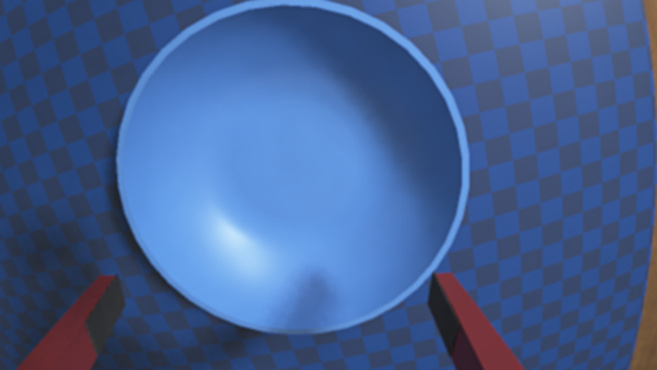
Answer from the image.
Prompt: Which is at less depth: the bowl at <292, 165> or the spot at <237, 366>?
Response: bowl at <292, 165>

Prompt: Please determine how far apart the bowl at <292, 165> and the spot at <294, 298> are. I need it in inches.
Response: 2.5

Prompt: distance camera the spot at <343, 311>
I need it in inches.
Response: 7.4

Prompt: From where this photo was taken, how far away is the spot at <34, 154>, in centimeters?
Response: 19.6

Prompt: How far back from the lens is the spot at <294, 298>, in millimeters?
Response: 196

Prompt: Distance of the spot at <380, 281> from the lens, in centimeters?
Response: 18.9

